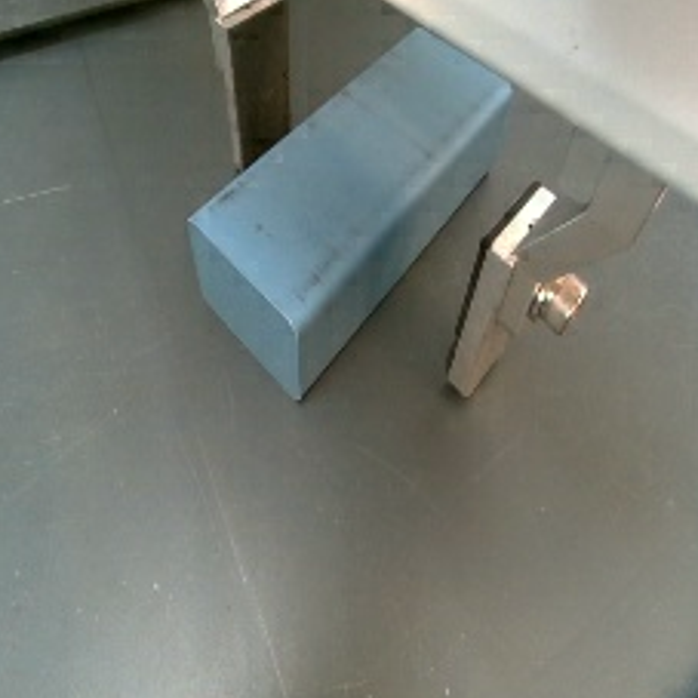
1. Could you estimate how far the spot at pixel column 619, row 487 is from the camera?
I'd say 5.0 in.
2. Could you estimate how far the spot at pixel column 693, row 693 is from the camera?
I'd say 4.2 in.
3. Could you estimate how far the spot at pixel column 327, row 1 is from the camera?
I'd say 8.7 in.
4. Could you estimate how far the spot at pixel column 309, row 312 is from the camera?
I'd say 4.4 in.
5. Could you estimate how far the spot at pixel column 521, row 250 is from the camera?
I'd say 4.2 in.
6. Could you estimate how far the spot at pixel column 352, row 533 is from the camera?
I'd say 4.5 in.
